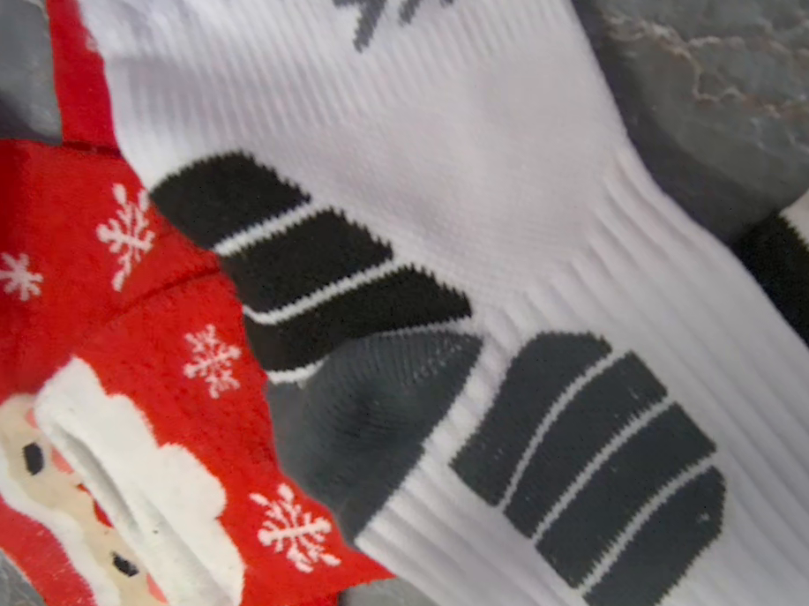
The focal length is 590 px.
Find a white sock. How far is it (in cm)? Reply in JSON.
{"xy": [487, 297], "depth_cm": 11.4}
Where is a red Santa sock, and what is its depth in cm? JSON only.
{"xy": [5, 253], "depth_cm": 15.3}
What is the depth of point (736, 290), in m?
0.119
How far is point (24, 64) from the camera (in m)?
0.147
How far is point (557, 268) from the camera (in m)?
0.115
